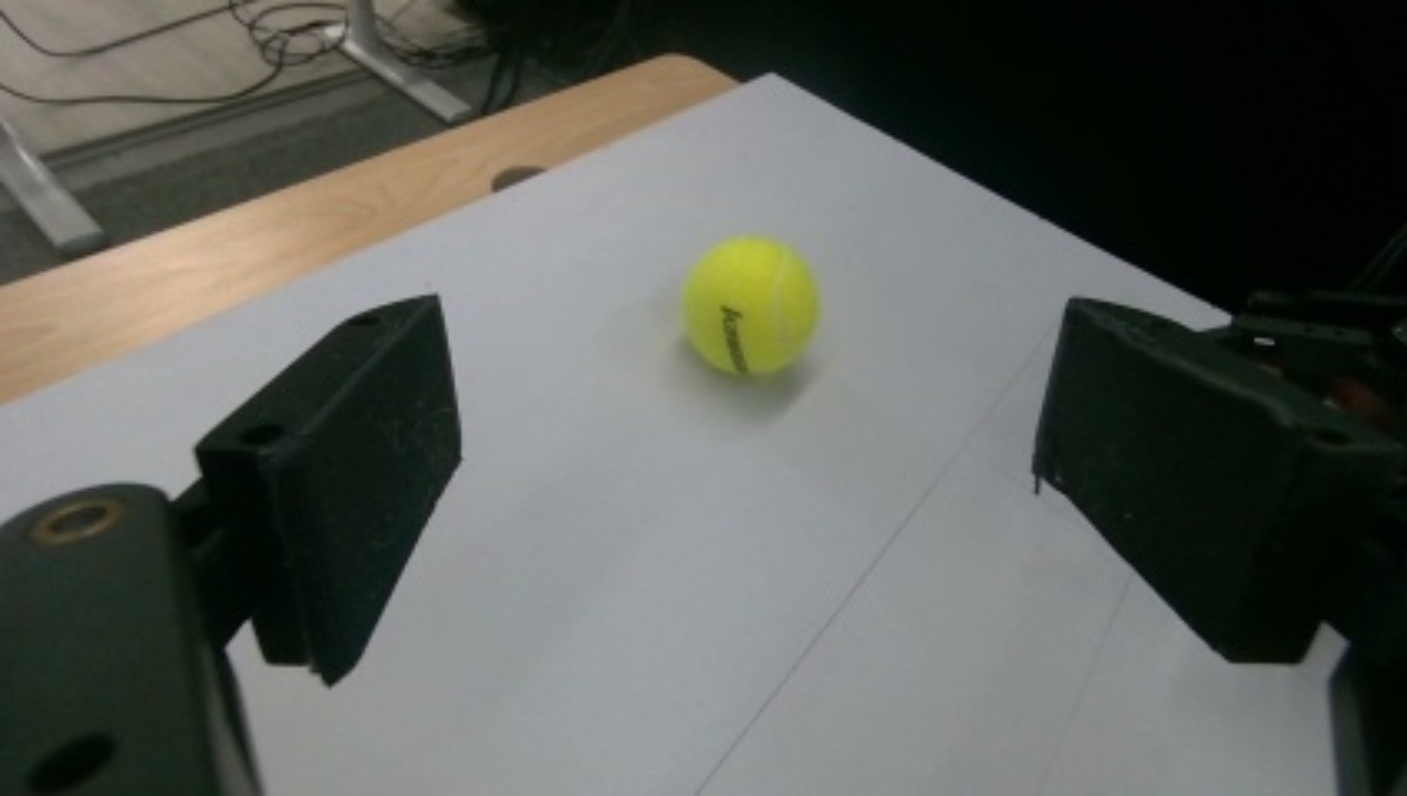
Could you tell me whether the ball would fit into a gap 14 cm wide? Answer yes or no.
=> Yes.
